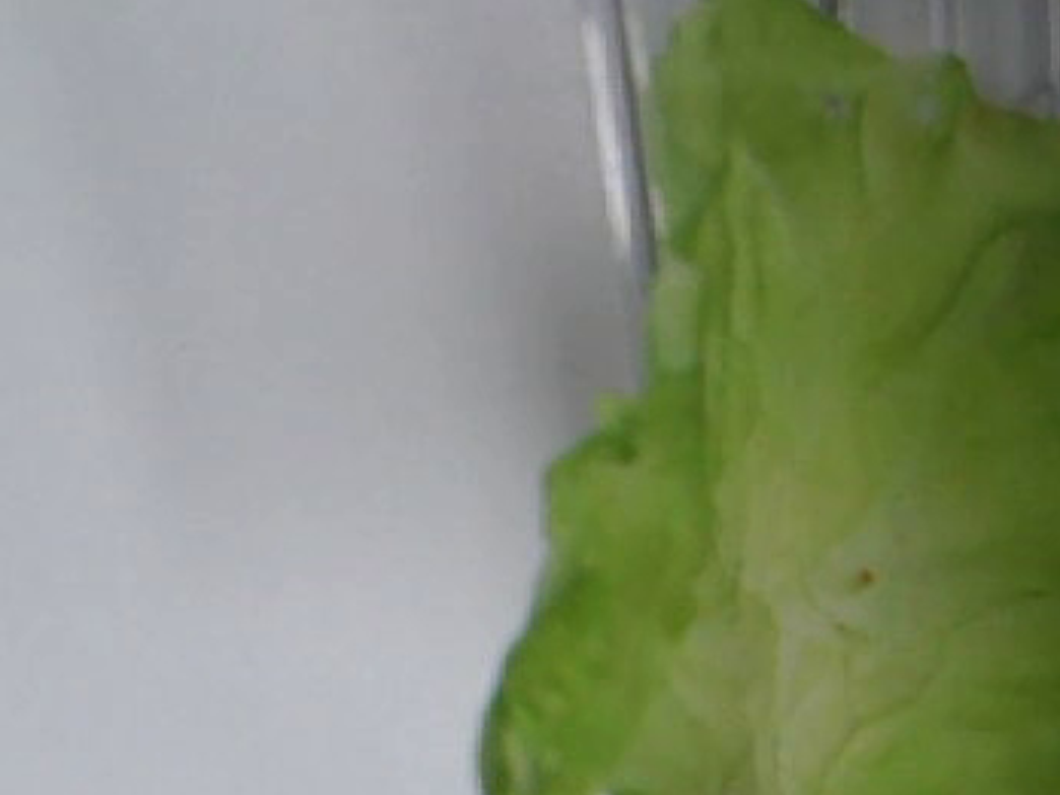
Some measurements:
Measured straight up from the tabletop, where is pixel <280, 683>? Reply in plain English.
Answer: Its height is 0 millimetres.
